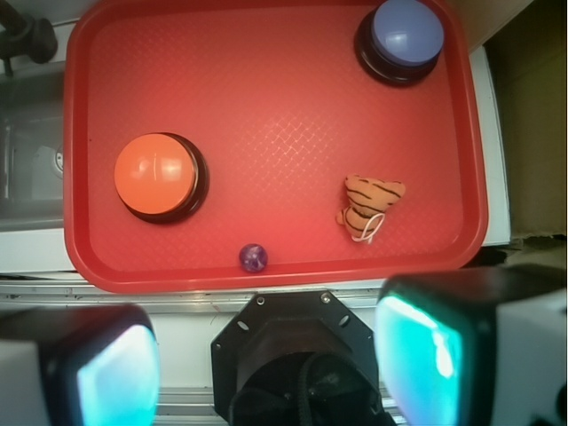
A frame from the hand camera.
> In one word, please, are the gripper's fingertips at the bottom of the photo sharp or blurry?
Blurry
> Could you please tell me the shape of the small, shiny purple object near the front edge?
Round, like a ball
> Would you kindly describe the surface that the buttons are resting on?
They are resting on a red tray with a textured surface.
> Which would the camera see as farther away: the bigger orange button located at (158, 174) or the red tray located at (267, 106)? Use a full sentence.
When the bigger orange button located at (158, 174) and the red tray located at (267, 106) are compared by camera distance, the farther is the red tray.
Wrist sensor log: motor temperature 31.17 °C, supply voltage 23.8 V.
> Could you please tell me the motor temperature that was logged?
The logged motor temperature is 31.17 °C.
